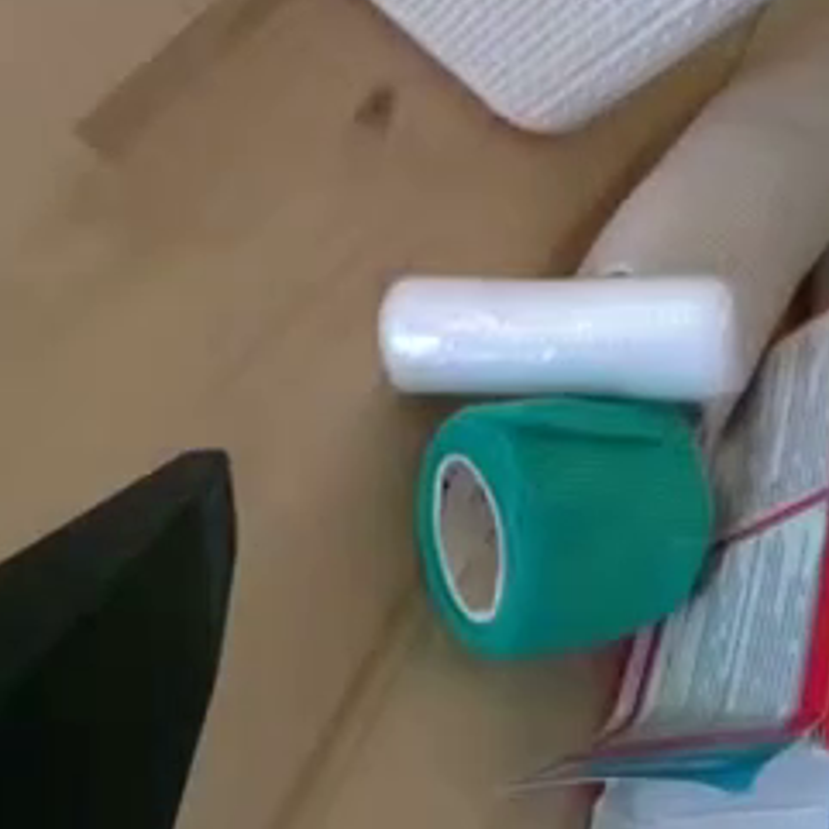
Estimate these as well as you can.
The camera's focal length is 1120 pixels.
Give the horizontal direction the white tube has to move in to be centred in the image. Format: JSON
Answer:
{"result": "left"}
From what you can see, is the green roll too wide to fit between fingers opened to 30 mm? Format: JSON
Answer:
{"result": true}
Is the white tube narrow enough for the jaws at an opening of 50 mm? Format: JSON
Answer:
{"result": true}
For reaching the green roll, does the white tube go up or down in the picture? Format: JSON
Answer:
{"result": "down"}
